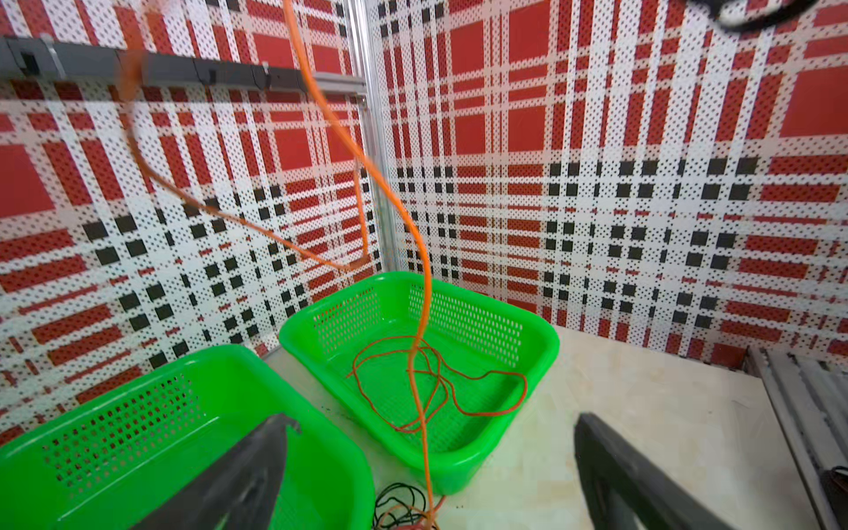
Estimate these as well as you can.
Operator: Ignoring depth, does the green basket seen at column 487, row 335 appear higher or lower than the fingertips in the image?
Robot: higher
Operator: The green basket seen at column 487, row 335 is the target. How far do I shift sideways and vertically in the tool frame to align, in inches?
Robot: 3.8 in right, then 9.1 in down
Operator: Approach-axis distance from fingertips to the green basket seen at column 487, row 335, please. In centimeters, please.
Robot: 32.1 cm
